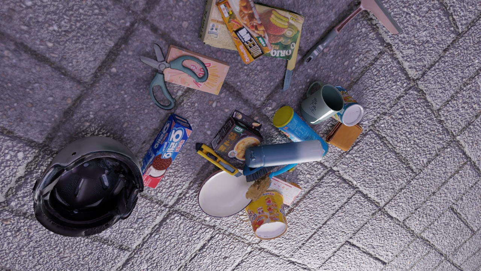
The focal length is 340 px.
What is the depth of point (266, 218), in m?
1.083
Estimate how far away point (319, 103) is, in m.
0.955
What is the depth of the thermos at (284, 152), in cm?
99.6
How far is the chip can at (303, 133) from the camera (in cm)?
105.4
